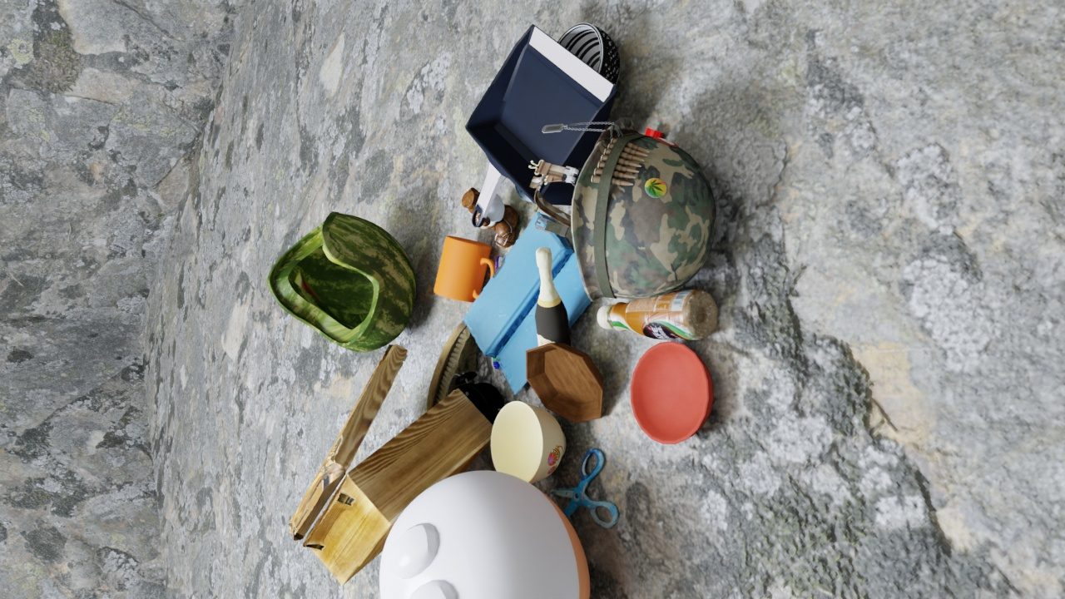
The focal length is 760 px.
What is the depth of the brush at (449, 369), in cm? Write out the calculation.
Edges: (463, 322), (430, 408)
Real size across the line of sight ≈ 15.5 cm
Size in the image = √((463 - 430)² + (408 - 322)²) = 92 px
Depth = focal length · real size / size in the image = 760 · 15.5 / 92 = 128.0 cm
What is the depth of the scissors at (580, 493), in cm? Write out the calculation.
Edges: (596, 448), (596, 523)
Real size across the line of sight ≈ 10.3 cm
Size in the image = 523 - 448 = 75 px
Depth = focal length · real size / size in the image = 760 · 10.3 / 75 = 104.4 cm
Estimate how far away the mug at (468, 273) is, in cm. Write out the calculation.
Edges: (472, 240), (459, 301)
Real size across the line of sight ≈ 10.2 cm
Size in the image = √((472 - 459)² + (301 - 240)²) = 62 px
Depth = focal length · real size / size in the image = 760 · 10.2 / 62 = 125.0 cm
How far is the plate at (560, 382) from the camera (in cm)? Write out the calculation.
Edges: (565, 344), (566, 419)
Real size across the line of sight ≈ 10.1 cm
Size in the image = √((566 - 565)² + (419 - 344)²) = 75 px
Depth = focal length · real size / size in the image = 760 · 10.1 / 75 = 102.3 cm
